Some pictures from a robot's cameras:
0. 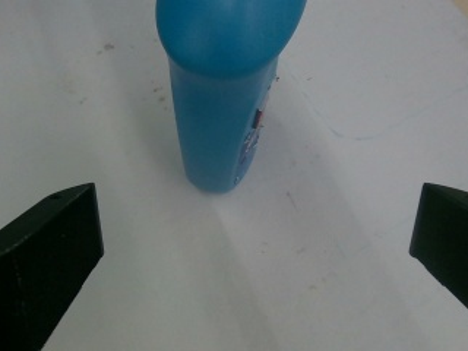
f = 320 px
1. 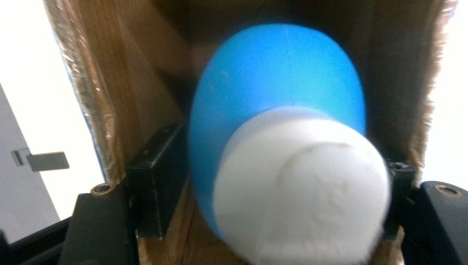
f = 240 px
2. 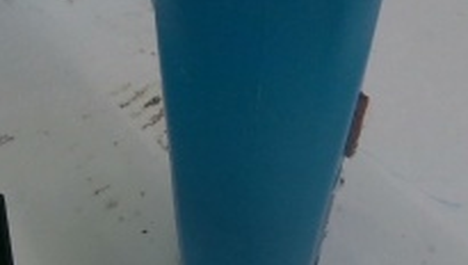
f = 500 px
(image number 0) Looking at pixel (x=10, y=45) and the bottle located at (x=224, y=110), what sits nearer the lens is the bottle located at (x=224, y=110).
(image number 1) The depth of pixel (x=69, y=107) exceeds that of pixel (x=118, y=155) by 7.4 in.
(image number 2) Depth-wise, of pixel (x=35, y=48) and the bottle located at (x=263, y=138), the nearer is the bottle located at (x=263, y=138).
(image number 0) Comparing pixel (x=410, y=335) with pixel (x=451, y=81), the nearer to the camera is pixel (x=410, y=335).
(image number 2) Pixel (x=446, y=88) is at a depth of 11.6 in.
